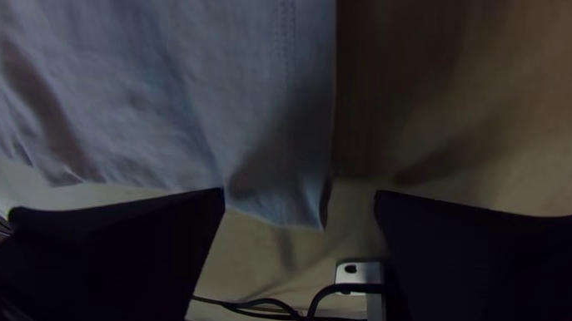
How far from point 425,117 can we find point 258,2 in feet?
0.225

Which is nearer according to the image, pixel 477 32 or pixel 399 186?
pixel 477 32

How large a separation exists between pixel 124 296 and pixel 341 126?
3.43 inches

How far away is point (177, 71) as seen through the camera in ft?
0.300

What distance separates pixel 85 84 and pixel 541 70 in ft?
0.611

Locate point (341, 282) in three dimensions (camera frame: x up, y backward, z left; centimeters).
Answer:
(-8.0, -17.1, -3.5)

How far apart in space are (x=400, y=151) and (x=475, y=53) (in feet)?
0.155

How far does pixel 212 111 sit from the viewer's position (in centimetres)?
10.1

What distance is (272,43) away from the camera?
0.262 feet

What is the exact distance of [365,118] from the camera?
96 millimetres

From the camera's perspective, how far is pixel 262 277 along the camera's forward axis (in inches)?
7.76

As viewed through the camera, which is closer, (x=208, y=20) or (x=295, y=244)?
(x=208, y=20)

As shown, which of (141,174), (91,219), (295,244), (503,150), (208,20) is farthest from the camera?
(295,244)

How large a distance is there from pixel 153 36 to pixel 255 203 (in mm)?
80

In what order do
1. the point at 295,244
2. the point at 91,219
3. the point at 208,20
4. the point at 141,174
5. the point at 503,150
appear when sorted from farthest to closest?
the point at 295,244 → the point at 141,174 → the point at 503,150 → the point at 208,20 → the point at 91,219

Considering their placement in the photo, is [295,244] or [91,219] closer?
[91,219]

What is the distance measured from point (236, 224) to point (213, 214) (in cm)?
4.9

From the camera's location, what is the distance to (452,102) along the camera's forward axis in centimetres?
8.7

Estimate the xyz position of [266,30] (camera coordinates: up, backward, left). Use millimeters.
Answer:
(38, -77, 6)

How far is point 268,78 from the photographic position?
8.8 centimetres

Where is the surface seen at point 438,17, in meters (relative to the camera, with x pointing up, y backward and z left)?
(0.041, -0.068, -0.045)

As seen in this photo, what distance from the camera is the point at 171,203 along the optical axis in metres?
0.077

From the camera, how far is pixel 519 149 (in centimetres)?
9.6
